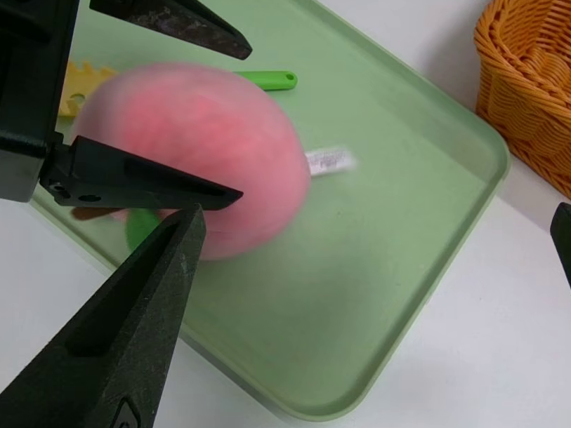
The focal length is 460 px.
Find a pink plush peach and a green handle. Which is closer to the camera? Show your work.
Pink plush peach: at (179, 113), depth ≈ 20.8 cm
Green handle: at (272, 79), depth ≈ 33.3 cm
Comparison: 20.8 < 33.3
Answer: pink plush peach
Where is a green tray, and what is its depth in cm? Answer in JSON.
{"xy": [303, 307], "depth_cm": 28.1}
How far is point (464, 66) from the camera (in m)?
0.406
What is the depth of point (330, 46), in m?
0.375
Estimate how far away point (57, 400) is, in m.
0.064
